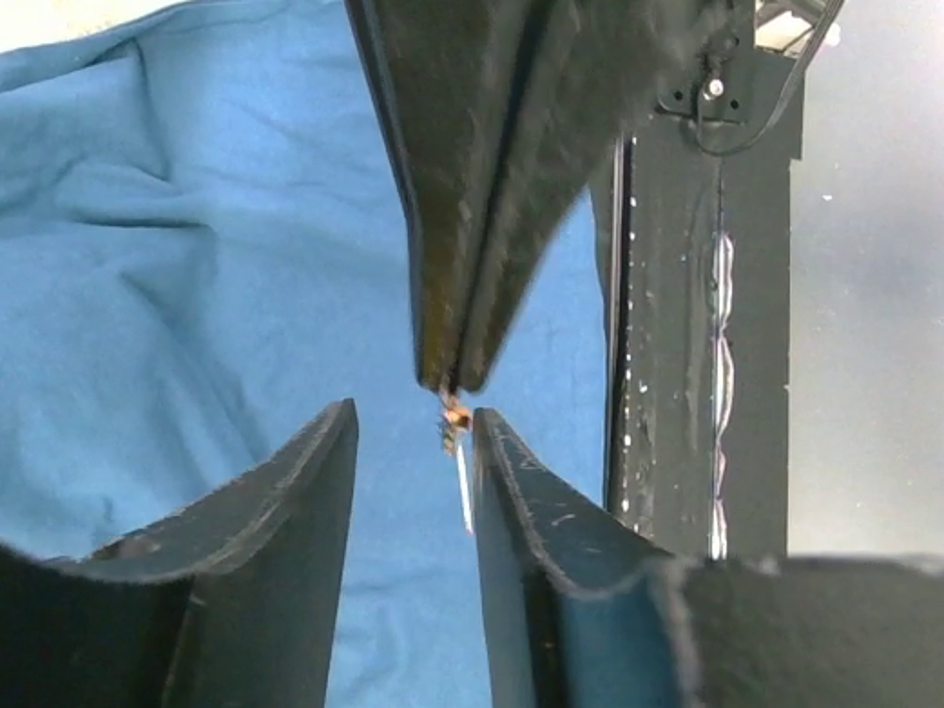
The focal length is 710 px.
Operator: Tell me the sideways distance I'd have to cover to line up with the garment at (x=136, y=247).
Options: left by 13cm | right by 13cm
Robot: left by 13cm
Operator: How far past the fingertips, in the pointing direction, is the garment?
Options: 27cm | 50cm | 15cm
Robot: 15cm
